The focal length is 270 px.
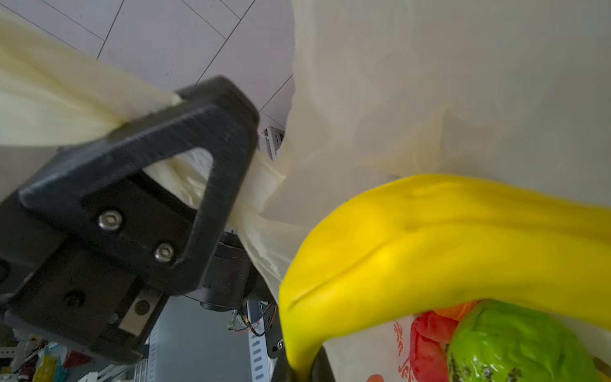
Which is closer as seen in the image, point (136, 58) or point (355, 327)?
point (355, 327)

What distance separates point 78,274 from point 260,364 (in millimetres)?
370

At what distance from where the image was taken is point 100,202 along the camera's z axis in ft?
0.327

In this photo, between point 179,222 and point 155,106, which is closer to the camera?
point 155,106

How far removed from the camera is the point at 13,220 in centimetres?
9.8

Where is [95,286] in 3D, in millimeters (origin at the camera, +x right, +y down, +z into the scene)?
(-85, 36, 111)

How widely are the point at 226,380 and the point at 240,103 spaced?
1.655 ft

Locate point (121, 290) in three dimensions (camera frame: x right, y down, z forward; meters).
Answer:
(-0.079, 0.040, 0.117)

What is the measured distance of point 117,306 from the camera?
0.377 ft

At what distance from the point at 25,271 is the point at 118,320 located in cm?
3.8

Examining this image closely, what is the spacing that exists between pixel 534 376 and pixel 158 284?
183mm

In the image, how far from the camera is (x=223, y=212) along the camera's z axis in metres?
0.098

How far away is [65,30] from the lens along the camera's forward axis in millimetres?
436

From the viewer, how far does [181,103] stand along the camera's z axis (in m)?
0.076

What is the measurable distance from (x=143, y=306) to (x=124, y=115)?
0.285 ft

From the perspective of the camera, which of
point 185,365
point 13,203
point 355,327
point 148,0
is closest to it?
point 355,327

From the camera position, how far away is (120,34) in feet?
1.485

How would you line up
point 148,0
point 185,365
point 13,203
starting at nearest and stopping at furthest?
1. point 13,203
2. point 148,0
3. point 185,365

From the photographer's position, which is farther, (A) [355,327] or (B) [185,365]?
(B) [185,365]

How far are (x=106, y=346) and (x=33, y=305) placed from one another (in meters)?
0.030

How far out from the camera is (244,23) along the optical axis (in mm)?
472

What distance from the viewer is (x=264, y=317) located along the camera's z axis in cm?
42.8

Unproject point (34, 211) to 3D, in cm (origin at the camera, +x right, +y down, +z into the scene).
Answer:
(-9.7, 0.7, 10.0)
